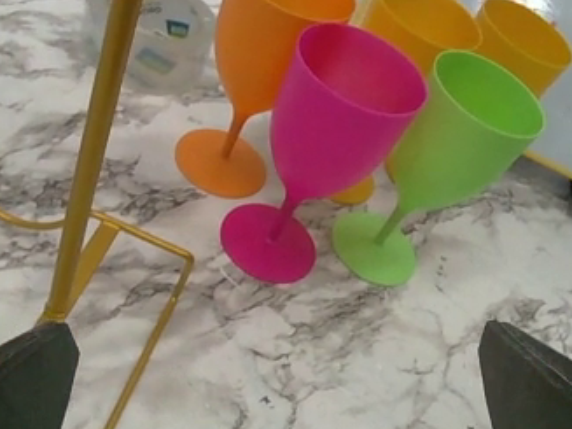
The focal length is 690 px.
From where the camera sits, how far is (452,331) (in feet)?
1.733

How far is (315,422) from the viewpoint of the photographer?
43.0 cm

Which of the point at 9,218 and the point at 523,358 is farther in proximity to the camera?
the point at 9,218

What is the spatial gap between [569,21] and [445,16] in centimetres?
23.7

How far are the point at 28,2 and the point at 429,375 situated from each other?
0.452 metres

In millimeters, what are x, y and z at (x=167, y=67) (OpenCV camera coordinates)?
(-96, -119, 569)

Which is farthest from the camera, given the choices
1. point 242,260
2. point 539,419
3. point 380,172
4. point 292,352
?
point 380,172

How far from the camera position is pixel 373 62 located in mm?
440

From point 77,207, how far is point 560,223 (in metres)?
0.529

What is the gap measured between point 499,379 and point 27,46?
52.4 cm

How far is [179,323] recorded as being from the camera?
0.442 meters

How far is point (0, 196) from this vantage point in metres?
0.456

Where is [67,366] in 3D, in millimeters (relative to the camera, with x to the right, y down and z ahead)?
(-46, 32, 144)

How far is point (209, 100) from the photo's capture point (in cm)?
60.3

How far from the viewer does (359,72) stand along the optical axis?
0.444 m

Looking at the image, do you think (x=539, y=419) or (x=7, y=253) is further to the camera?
(x=7, y=253)

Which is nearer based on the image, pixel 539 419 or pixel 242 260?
pixel 539 419

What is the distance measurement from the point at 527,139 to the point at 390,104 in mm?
87

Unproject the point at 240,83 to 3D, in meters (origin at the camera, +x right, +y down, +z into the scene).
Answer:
(-0.030, -0.087, 0.465)

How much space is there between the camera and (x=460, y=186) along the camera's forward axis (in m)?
0.456

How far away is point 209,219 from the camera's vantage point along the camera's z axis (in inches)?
20.10

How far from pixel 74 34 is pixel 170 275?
255mm

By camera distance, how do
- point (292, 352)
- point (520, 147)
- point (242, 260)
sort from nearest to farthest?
1. point (520, 147)
2. point (292, 352)
3. point (242, 260)
